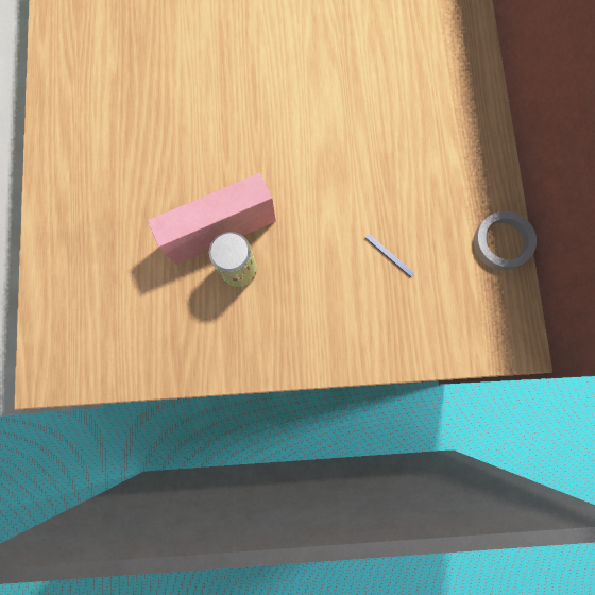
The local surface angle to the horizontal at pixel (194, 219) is 0°.
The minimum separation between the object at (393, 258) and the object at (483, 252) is 5 inches.
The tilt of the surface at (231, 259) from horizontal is 0°.
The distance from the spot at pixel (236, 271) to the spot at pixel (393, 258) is 12 inches.
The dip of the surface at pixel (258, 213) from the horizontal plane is 90°.
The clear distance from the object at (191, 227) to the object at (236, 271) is 1 inch.
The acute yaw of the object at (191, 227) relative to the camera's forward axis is 69°.
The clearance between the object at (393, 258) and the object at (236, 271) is 8 inches.
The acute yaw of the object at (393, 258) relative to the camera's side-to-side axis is 43°.
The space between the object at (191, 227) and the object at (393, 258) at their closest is 7 inches.
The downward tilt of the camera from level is 79°.
